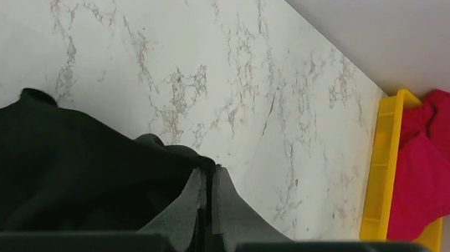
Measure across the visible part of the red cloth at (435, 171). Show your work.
Actual span ≈ 31.2 cm
Endpoints: (429, 223), (446, 92)
Apparent span = √((446 − 429)² + (223 − 92)²) = 132 px
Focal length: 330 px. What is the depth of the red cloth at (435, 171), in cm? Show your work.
Depth = focal length × actual span / apparent span = 330 × 31.2 / 132 = 78.0 cm
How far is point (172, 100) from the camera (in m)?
0.495
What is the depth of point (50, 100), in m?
0.400
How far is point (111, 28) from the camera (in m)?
0.451
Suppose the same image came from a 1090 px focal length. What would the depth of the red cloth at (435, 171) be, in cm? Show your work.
Depth = focal length × actual span / apparent span = 1090 × 31.2 / 132 = 257.6 cm
